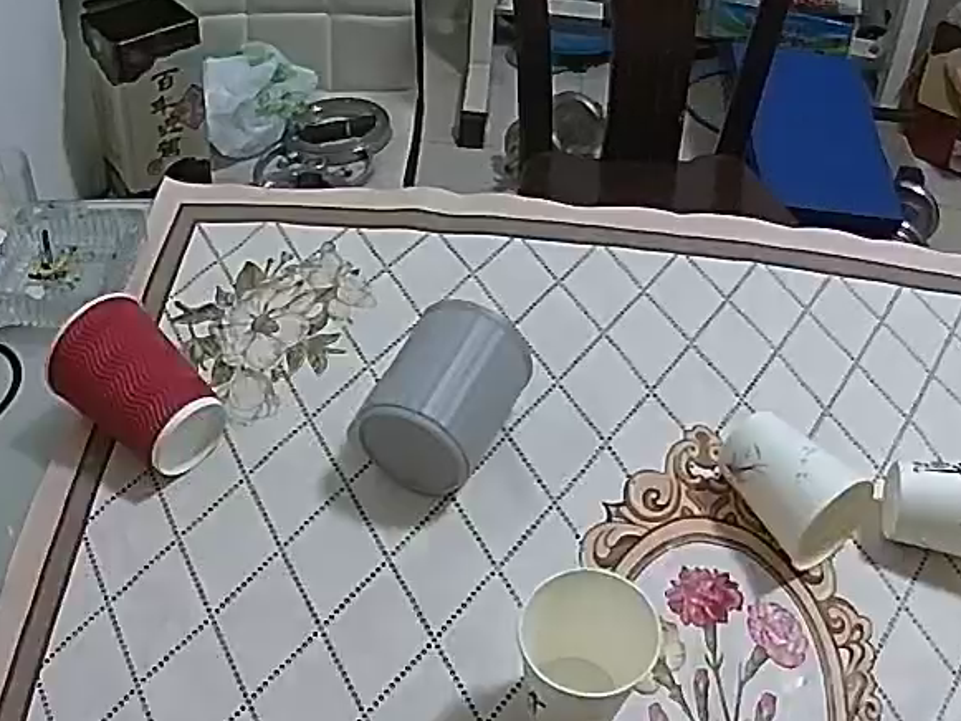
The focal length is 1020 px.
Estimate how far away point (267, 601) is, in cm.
62.3
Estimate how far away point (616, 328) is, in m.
0.742
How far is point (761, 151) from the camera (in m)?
1.667
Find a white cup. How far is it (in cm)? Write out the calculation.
Pixel: (592, 630)
Opposite edges: (525, 665), (662, 639)
Size in the image = √((662 − 525)² + (665 − 639)²) = 139 px
True size ≈ 7.3 cm
Depth = focal length × true size / size in the image = 1020 × 7.3 / 139 = 53.6 cm
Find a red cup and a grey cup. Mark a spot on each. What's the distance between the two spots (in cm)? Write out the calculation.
Red cup: at (114, 362), depth ≈ 64.7 cm
Grey cup: at (435, 407), depth ≈ 60.8 cm
Offset in the image plane ≈ 20.8 cm
Depth offset = 64.7 − 60.8 = 3.9 cm
Total distance = √(offset in the image plane² + depth offset²) = √(20.8² + 3.9²) = 21.2 cm
